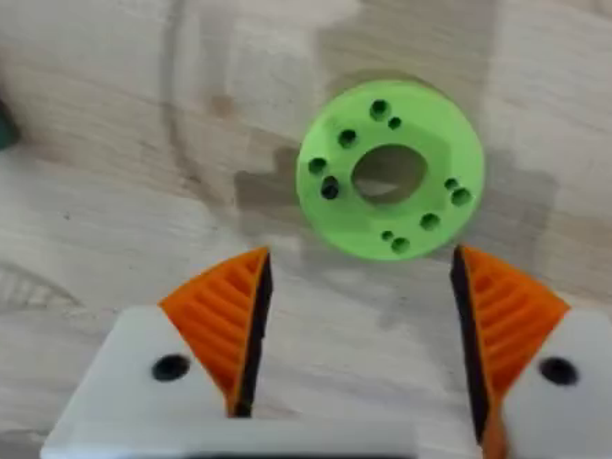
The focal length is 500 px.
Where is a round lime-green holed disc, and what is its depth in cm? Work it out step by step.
Position in the image: (391, 112)
Edges: (297, 171), (483, 171)
Size in the image = 483 - 297 = 186 px
Physical size ≈ 8.7 cm
Distance = focal length · physical size / size in the image = 500 · 8.7 / 186 = 23.4 cm
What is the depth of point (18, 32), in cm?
22.5
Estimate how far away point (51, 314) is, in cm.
29.6
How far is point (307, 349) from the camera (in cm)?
30.9
